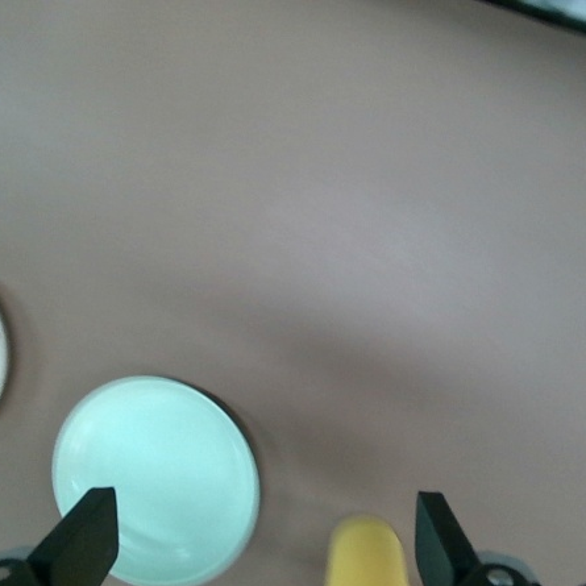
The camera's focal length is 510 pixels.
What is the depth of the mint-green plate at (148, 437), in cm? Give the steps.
Physical span ≈ 20.5 cm
Edge pixels: (87, 396), (229, 565)
Apparent span = √((229 − 87)² + (565 − 396)²) = 221 px
Depth = focal length × physical span / apparent span = 510 × 20.5 / 221 = 47.3 cm
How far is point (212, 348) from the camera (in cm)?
47.9
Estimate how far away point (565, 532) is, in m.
0.441
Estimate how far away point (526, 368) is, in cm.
43.8
